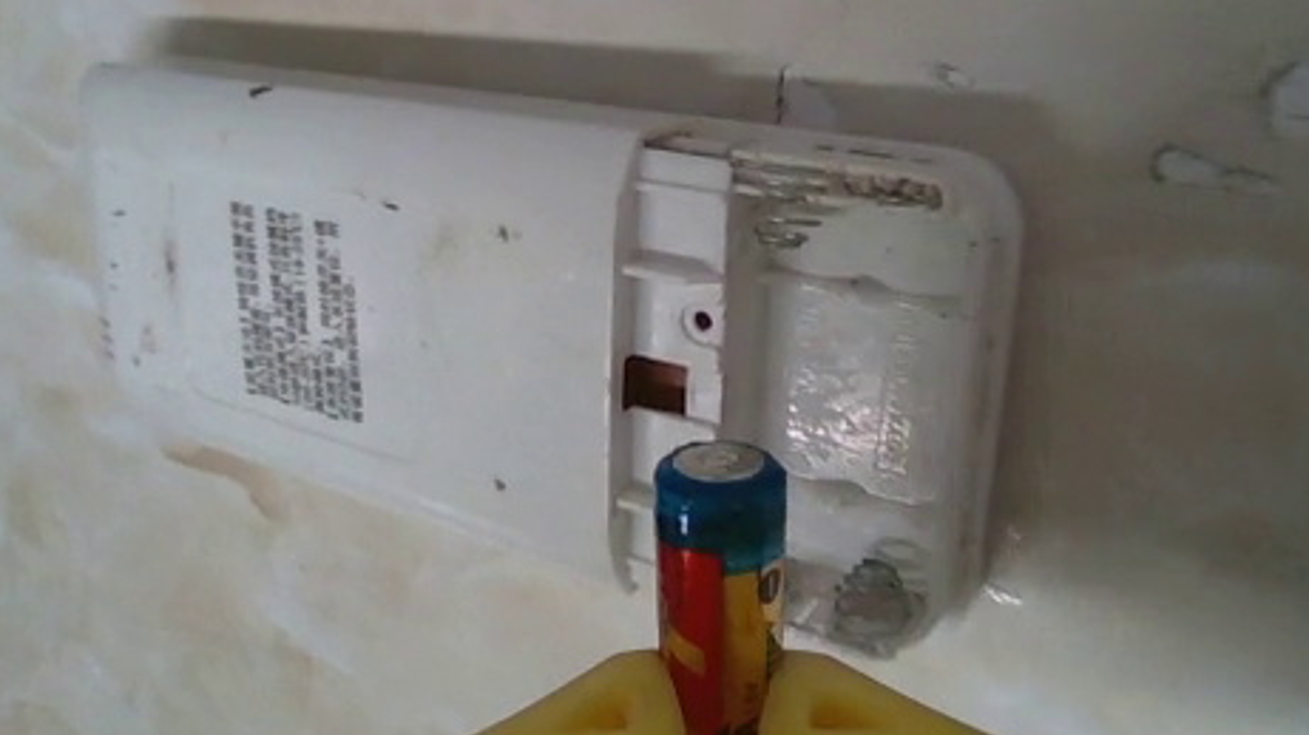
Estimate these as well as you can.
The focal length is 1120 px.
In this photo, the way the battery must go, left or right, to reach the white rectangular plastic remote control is left.
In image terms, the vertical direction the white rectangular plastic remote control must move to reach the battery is down.
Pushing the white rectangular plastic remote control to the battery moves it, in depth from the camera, closer
